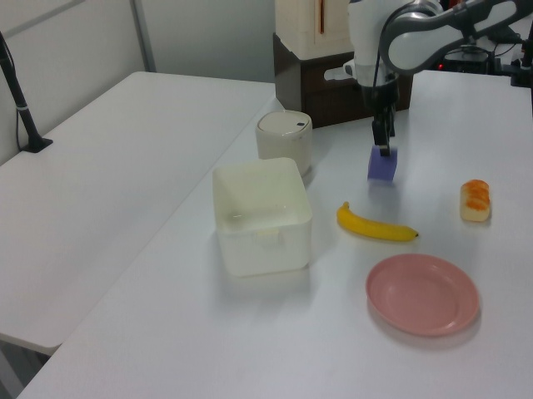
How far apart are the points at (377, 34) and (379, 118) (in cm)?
18.2
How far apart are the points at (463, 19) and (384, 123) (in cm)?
27.5
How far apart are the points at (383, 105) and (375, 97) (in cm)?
2.6
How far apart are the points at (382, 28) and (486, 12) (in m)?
0.200
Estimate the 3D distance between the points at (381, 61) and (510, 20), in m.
0.249
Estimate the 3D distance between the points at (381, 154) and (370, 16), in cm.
31.3
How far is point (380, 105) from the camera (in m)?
1.068
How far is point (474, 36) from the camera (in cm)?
84.8
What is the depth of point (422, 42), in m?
0.867
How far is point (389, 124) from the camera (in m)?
1.099
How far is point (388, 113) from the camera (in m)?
1.097
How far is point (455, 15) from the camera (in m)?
0.837
